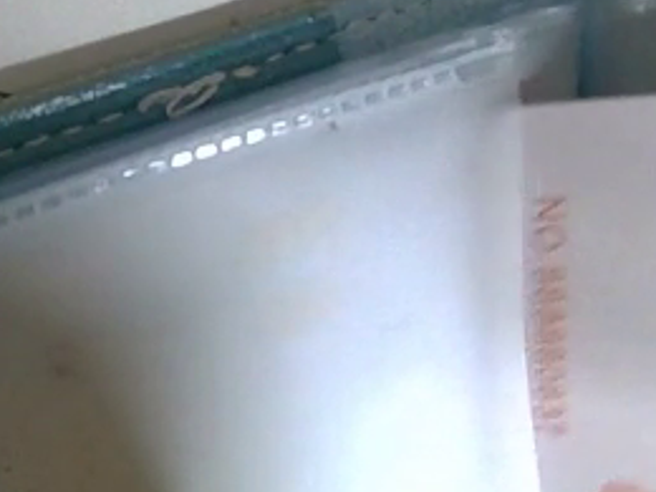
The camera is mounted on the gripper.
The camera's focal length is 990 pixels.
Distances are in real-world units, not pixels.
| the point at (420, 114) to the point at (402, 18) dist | 0.9 cm. |
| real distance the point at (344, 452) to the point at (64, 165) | 4.0 cm. |
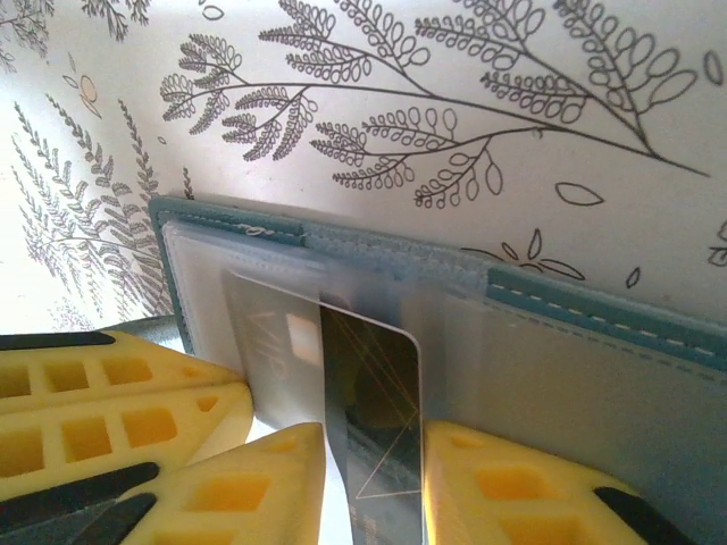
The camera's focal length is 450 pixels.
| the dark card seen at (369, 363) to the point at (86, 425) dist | 5.9 cm. |
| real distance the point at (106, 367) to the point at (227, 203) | 4.9 cm. |
